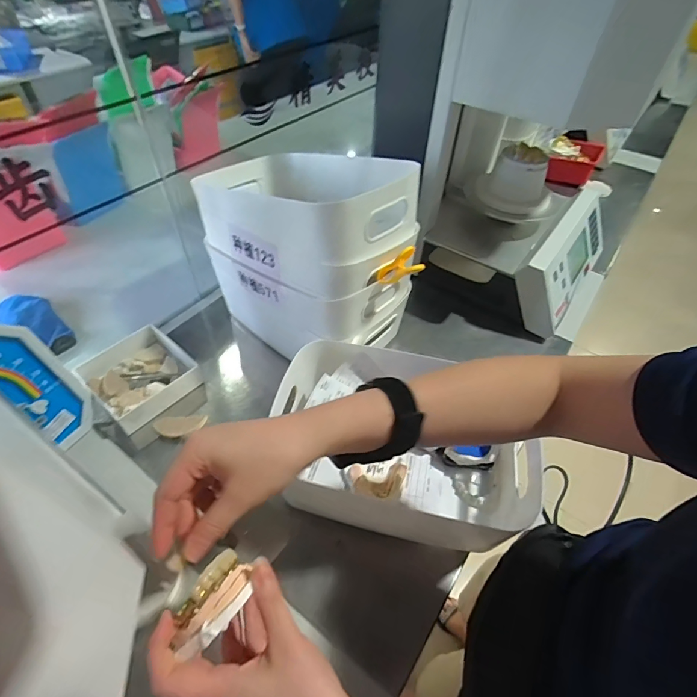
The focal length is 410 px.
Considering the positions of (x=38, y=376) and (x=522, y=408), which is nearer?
(x=522, y=408)

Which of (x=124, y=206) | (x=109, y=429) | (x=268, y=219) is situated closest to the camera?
(x=268, y=219)

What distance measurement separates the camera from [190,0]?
6.897 feet

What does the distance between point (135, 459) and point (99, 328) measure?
29.6 cm

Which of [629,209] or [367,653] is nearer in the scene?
[367,653]

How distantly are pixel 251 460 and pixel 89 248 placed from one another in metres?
0.813

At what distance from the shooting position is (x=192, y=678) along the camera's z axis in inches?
9.57

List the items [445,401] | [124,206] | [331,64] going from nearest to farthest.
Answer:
[445,401] < [331,64] < [124,206]

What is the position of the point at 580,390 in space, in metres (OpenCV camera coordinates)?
(0.174, 0.032, 0.307)

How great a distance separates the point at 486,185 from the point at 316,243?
0.415 metres

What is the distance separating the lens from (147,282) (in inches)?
30.38

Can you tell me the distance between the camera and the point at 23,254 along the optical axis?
0.803 m

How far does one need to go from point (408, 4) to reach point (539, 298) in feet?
1.557

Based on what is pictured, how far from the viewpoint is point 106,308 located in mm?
746

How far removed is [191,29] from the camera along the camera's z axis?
2192 millimetres

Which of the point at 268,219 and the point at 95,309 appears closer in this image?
the point at 268,219

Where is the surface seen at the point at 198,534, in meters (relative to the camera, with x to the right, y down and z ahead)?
(-0.096, 0.119, 0.262)

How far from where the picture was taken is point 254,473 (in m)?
0.262

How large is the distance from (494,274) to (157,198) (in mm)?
691

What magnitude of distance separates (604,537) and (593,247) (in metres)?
0.619

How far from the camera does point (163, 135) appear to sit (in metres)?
1.002

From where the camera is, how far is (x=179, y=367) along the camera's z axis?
66.2 cm

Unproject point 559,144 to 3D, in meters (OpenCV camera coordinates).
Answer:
(0.531, -0.515, 1.032)
